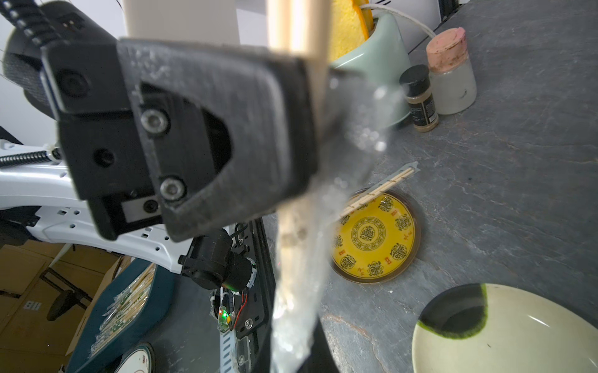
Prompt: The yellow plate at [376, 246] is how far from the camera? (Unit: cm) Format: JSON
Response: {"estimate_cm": 31.8}

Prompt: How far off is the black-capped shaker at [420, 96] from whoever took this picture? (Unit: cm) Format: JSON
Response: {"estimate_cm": 33.1}

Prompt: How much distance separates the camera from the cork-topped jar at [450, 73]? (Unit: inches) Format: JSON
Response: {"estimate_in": 12.7}

